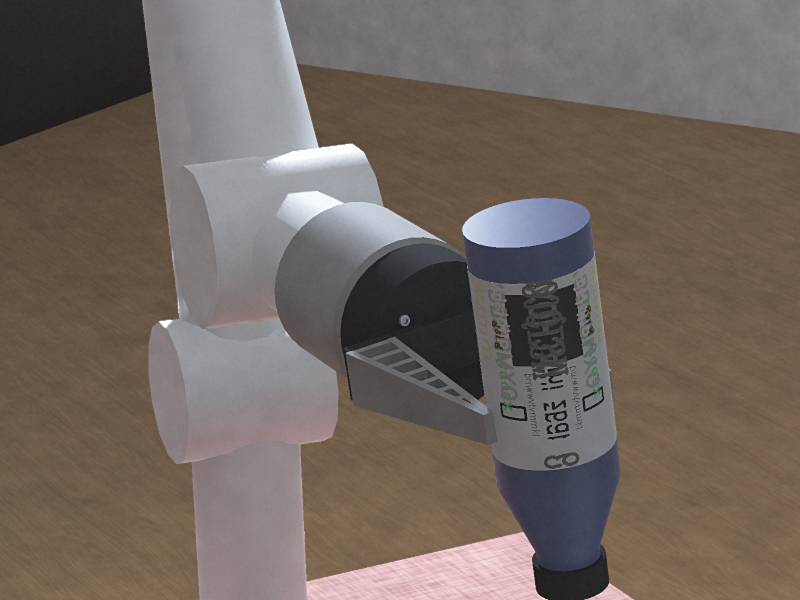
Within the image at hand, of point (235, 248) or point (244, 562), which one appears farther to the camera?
point (244, 562)

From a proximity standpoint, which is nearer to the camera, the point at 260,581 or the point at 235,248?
the point at 235,248

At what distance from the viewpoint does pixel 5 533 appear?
3.787 m

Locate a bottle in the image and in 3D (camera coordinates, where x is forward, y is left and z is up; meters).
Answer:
[547, 384], at (1.257, -0.057, -0.033)

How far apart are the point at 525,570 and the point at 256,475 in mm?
286

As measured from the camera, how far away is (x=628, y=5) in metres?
5.428

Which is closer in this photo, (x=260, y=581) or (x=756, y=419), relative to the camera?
(x=260, y=581)

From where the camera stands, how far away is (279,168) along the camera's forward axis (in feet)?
4.852

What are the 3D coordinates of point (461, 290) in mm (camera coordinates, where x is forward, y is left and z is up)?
(1360, -26, 4)

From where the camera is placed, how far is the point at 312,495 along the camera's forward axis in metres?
3.868

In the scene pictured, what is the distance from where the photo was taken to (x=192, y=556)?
3702 mm

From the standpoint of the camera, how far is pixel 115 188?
202.30 inches

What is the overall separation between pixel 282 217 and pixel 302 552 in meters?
0.335

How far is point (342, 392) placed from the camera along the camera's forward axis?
4.205 m

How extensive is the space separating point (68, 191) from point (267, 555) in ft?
11.347

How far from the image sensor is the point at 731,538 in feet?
12.136

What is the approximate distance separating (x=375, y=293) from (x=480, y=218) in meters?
0.099

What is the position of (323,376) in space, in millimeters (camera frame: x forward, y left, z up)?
(1690, 40, -40)
